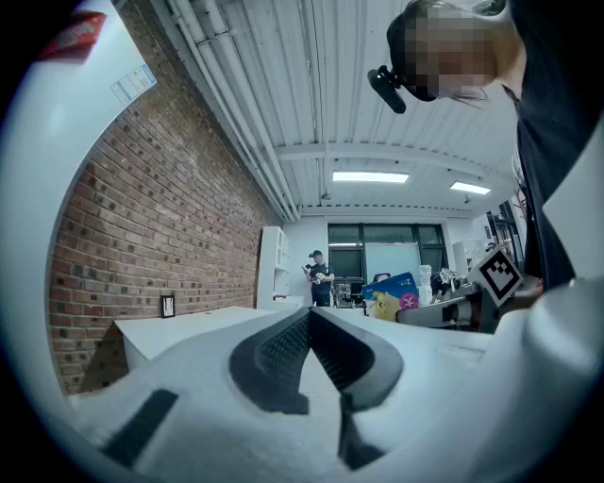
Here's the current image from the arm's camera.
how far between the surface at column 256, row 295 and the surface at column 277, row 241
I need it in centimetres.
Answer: 92.4 cm
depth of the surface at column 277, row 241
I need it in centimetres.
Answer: 222.0 cm
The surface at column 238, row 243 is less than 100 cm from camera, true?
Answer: no
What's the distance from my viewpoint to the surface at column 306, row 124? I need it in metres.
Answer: 1.544 m
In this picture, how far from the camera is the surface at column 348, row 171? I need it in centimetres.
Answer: 183.6 cm
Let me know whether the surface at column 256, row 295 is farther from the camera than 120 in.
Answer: no
